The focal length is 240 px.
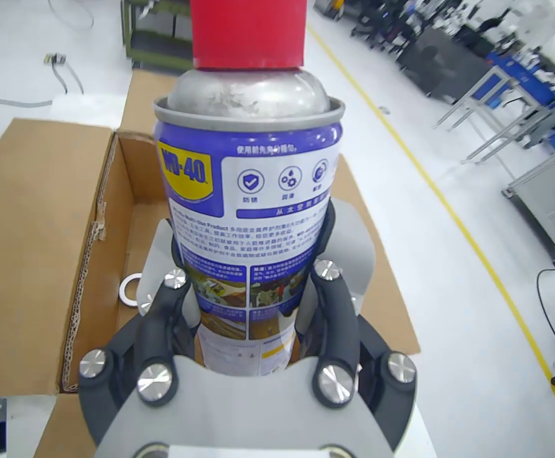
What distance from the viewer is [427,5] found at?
11.371ft

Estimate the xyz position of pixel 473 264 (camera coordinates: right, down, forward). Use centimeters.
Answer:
(138.1, 25.4, 175.5)

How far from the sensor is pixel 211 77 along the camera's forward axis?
0.062 meters

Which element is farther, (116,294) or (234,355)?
(116,294)

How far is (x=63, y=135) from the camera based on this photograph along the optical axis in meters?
0.262

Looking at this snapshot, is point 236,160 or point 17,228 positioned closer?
point 236,160

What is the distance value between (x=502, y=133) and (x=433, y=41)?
1.943m

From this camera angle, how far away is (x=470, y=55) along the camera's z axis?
2.874m

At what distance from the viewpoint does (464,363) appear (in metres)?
1.310

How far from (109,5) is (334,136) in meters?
2.954

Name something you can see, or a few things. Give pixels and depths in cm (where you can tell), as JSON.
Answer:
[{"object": "ring", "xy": [128, 290]}, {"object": "box", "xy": [17, 214], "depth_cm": 20.4}, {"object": "can", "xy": [249, 164], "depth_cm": 6.1}]

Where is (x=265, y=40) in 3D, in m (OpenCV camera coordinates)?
(-0.003, -0.049, 0.059)

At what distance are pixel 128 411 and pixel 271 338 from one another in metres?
0.065

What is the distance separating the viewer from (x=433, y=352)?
127.4 centimetres

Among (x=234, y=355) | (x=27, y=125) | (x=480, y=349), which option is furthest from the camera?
(x=480, y=349)

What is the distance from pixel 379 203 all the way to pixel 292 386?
1826 millimetres

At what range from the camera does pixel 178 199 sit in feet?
0.241

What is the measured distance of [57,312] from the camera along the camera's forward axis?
18.7 cm
